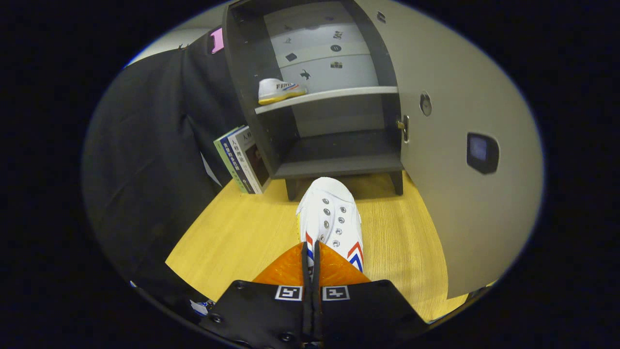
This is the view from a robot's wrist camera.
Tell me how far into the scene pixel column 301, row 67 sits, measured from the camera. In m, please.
0.423
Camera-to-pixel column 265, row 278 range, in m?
0.080
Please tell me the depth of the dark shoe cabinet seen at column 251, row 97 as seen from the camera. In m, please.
0.300
